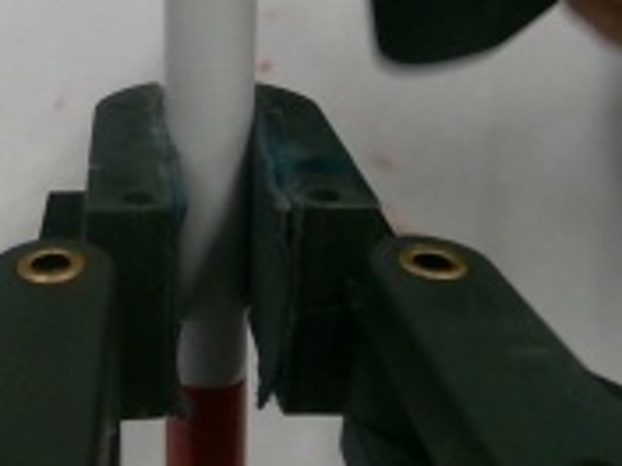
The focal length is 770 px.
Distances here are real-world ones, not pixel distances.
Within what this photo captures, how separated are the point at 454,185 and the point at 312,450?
0.103m

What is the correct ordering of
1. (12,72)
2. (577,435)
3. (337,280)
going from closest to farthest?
(577,435) < (337,280) < (12,72)

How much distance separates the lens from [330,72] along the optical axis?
10.80 inches

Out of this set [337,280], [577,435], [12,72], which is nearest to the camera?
[577,435]

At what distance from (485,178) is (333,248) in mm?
181

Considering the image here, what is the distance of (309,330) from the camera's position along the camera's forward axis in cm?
7.6

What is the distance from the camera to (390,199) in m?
0.231

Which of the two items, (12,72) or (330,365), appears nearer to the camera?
(330,365)

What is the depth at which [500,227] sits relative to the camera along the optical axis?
9.12 inches

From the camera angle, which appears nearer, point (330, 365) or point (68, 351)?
point (68, 351)

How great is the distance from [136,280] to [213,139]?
0.017m

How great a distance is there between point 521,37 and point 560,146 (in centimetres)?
6.8

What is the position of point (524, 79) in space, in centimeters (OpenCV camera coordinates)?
(7.4, -5.5, 28.9)

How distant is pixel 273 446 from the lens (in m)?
0.168

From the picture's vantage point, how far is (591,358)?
204mm

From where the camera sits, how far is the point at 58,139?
0.746 ft

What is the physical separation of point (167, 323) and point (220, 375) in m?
0.020

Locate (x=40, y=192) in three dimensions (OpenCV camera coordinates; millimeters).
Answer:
(-77, -11, 210)

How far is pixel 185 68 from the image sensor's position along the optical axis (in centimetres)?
7.5

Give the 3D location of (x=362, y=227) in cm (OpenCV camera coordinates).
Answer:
(0.4, -0.1, 7.3)

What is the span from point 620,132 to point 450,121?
0.056 m

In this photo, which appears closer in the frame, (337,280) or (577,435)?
(577,435)

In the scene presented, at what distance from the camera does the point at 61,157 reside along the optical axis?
22.2 cm
